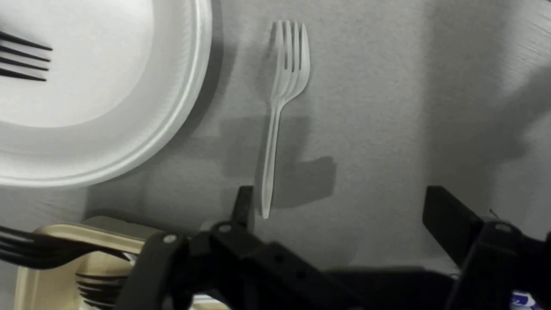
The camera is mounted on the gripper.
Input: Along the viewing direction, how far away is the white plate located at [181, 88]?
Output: 18.1 cm
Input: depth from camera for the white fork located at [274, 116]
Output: 22.3 cm
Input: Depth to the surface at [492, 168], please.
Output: 26.0 cm
